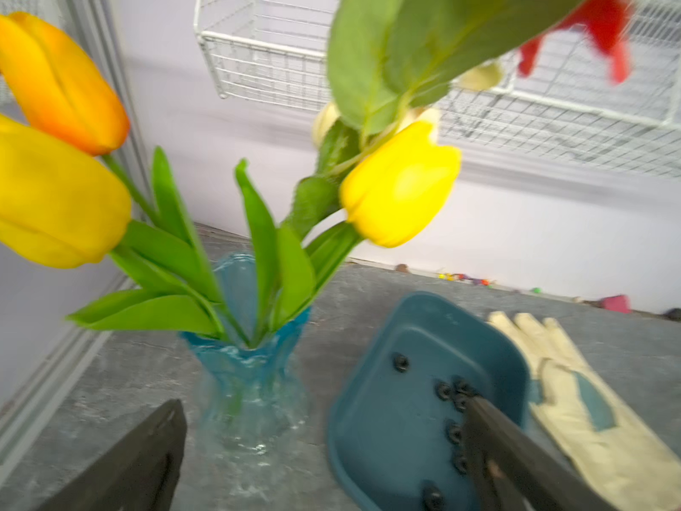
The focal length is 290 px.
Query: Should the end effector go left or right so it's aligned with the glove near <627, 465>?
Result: Right.
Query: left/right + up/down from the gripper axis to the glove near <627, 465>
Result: Right 34.5 cm and down 25.7 cm.
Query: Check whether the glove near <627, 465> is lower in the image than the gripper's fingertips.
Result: Yep.
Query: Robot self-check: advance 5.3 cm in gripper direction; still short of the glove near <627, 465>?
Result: Yep.
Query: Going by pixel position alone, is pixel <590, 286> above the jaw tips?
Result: Yep.
